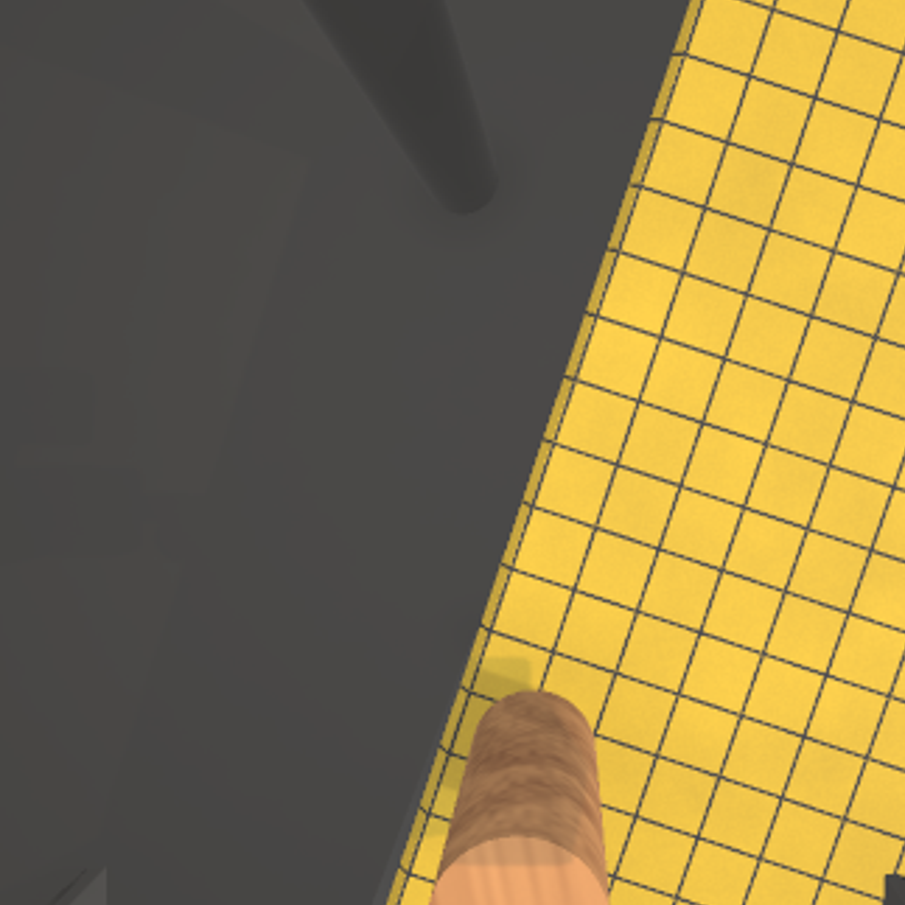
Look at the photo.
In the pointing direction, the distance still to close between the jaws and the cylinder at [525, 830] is 3.7 cm.
